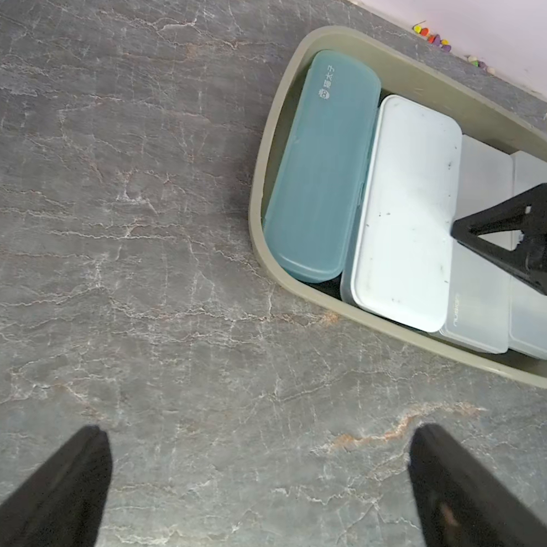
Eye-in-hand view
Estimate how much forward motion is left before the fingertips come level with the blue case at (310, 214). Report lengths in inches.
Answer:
9.0 in.
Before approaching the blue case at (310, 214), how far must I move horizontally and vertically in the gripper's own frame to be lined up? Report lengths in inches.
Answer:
1.9 in to the right and 1.6 in down.
